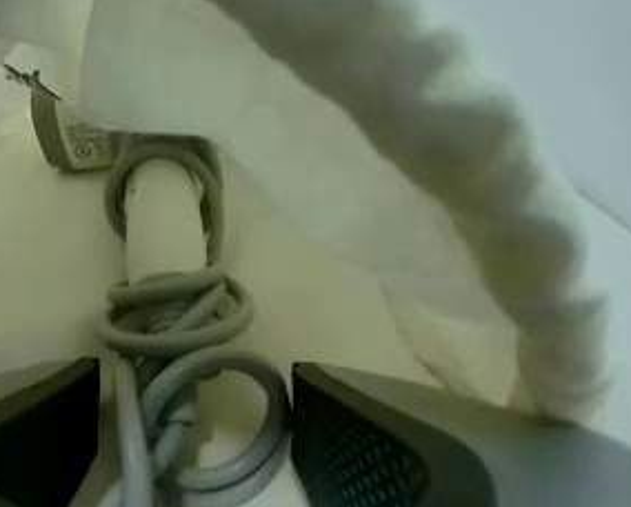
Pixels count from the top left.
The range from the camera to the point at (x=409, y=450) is 6 centimeters.
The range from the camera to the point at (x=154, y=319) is 9 centimeters.
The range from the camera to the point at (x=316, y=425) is 8 centimeters.
